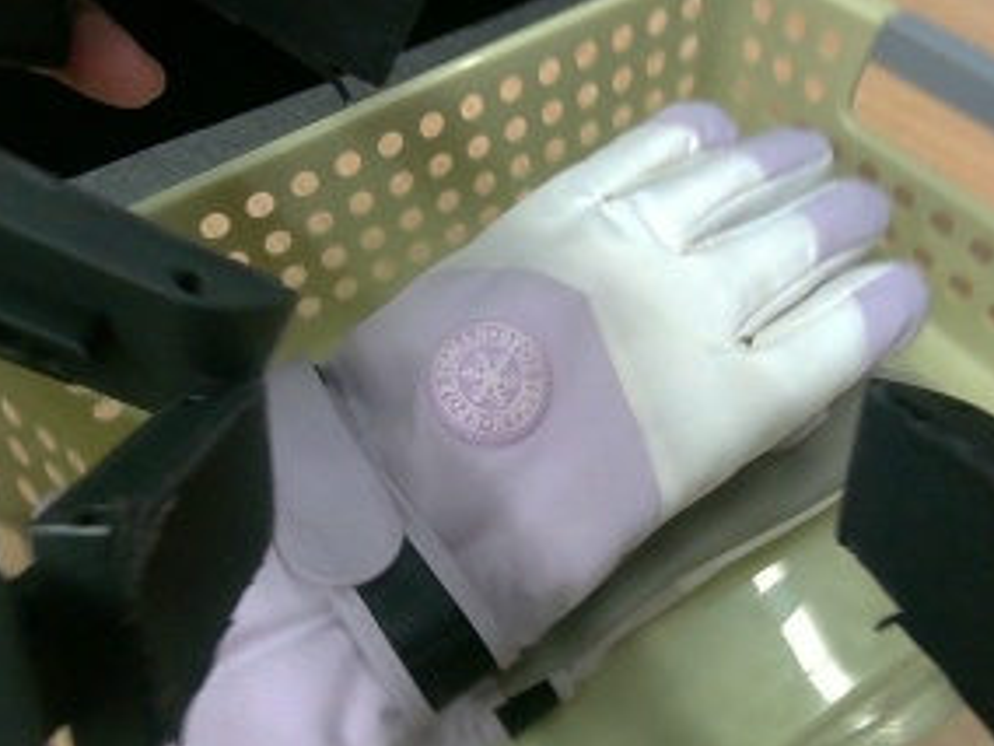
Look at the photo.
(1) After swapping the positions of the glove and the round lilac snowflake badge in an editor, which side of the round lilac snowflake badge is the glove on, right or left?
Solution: left
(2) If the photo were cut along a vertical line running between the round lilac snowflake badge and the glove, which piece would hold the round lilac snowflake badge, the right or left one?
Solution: left
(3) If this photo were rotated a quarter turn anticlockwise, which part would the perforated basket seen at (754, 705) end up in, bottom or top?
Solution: top
